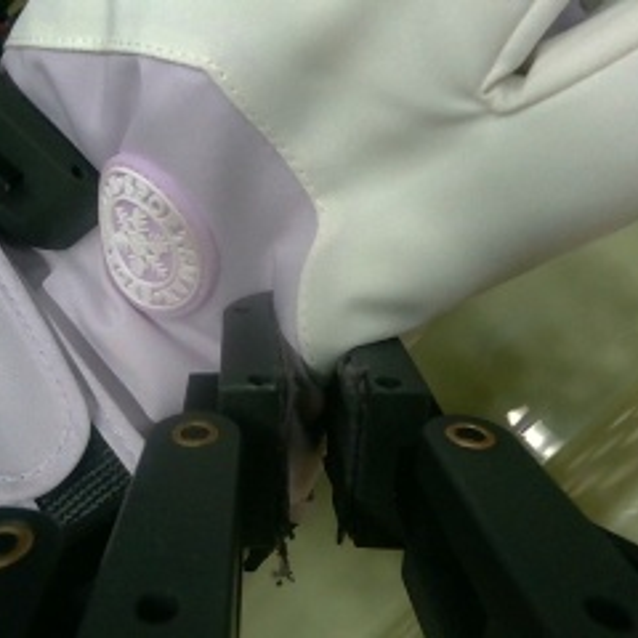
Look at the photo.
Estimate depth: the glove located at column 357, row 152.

7.9 cm

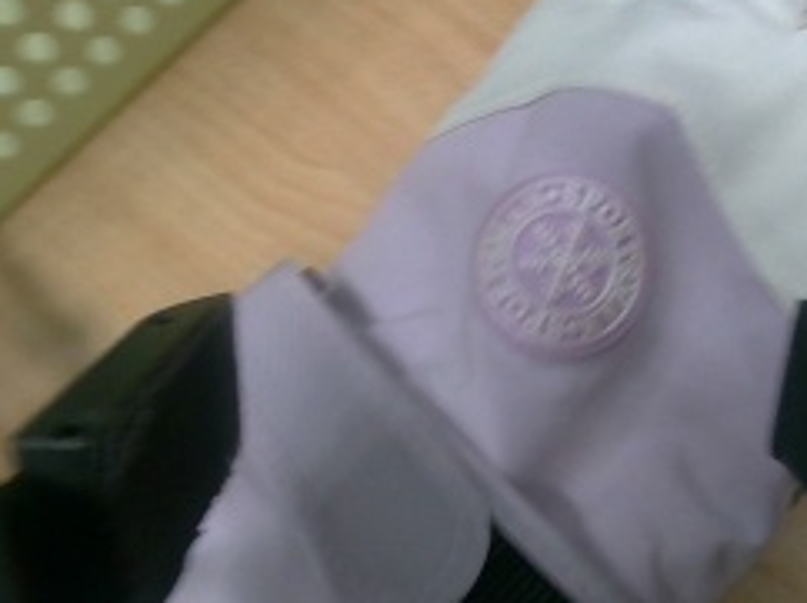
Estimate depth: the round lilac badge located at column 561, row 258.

11.3 cm

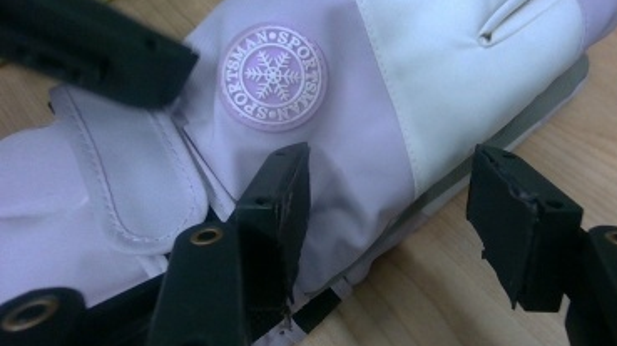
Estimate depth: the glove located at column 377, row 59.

8.9 cm

